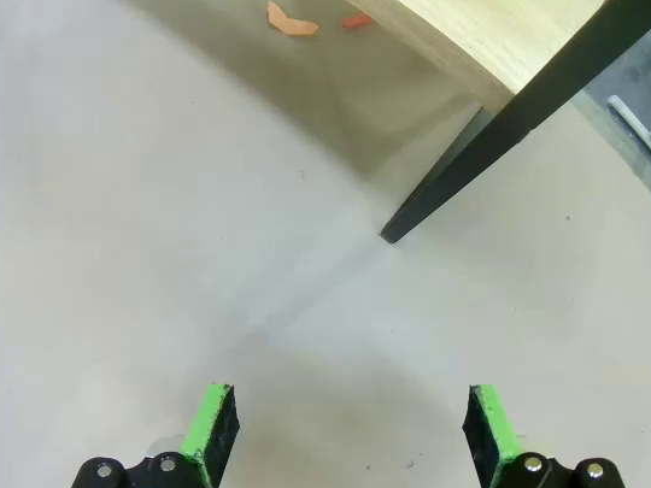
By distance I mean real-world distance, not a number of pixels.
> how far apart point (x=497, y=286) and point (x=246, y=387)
0.160 m.
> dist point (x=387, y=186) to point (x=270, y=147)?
0.077 m.
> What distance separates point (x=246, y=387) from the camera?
0.239 m.
